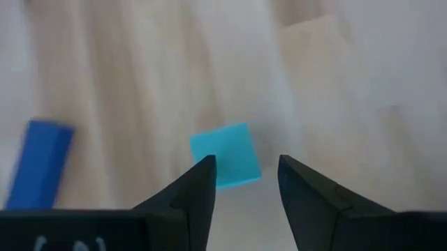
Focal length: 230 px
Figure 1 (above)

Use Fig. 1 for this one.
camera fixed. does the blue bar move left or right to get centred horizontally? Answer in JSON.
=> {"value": "right"}
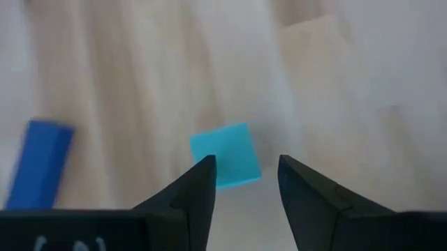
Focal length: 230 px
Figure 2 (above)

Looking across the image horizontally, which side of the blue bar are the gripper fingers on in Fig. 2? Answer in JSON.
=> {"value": "right"}
